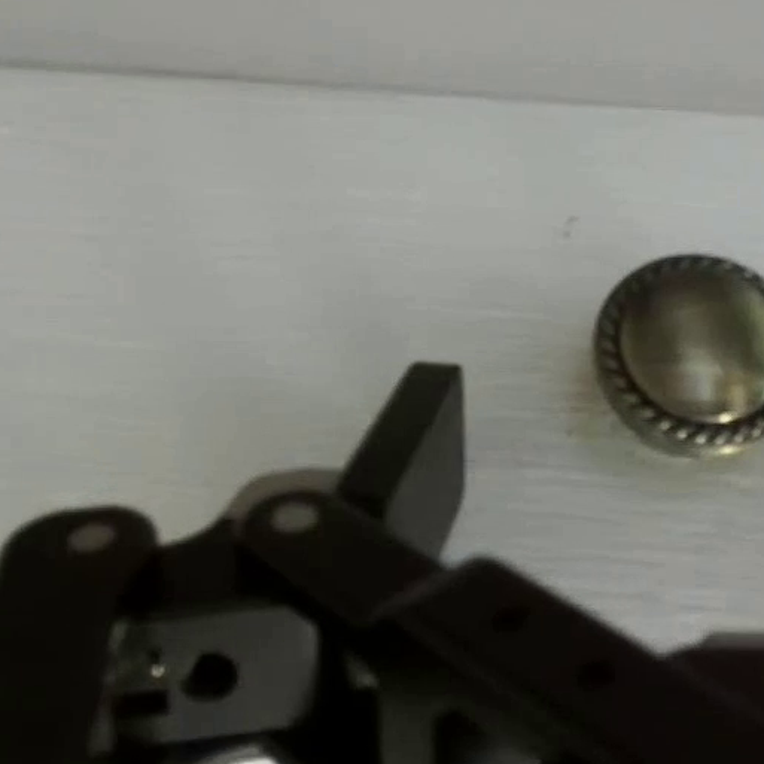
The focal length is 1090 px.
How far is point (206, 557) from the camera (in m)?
0.112
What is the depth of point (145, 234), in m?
0.201
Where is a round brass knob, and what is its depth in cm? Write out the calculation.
Pixel: (702, 347)
Edges: (700, 255), (700, 454)
Size in pixels = 454 - 255 = 199 px
Real size ≈ 3.2 cm
Depth = focal length · real size / size in pixels = 1090 · 3.2 / 199 = 17.5 cm
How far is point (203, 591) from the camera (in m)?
0.108
